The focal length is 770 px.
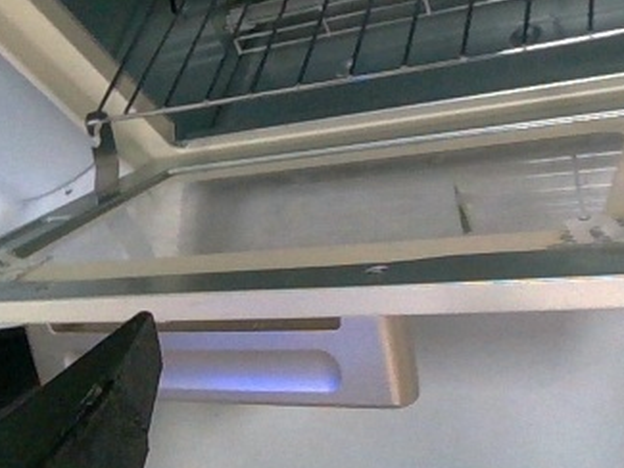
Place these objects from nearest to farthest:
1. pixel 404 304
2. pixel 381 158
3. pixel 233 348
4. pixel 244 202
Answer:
pixel 404 304
pixel 233 348
pixel 381 158
pixel 244 202

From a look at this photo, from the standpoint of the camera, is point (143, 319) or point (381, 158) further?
point (381, 158)

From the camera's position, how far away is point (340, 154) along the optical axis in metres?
0.349

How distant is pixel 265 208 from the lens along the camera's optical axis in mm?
398

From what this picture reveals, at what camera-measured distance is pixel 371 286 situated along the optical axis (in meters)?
0.182

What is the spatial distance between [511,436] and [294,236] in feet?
0.485

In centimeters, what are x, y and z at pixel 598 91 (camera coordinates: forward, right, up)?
(27.6, 10.8, 5.4)

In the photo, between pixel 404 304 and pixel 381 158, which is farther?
pixel 381 158

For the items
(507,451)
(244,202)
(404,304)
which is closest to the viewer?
(404,304)

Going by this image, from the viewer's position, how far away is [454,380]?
0.298 metres

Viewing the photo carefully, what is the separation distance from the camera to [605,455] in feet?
0.841

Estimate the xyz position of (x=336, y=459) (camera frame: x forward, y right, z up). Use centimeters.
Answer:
(30.5, 1.0, -8.7)

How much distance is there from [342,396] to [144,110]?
0.692 ft

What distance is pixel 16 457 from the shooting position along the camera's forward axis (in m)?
0.076

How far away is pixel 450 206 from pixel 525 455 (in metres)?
0.116

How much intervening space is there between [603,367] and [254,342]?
5.22 inches

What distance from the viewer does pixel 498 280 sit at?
169mm

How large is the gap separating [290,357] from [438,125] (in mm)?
140

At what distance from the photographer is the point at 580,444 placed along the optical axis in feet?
0.860

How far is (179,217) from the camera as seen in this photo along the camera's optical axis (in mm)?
386

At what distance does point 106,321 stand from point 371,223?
6.31 inches

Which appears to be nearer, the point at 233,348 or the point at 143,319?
the point at 143,319

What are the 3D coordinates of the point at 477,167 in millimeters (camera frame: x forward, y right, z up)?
(344, 76, 30)
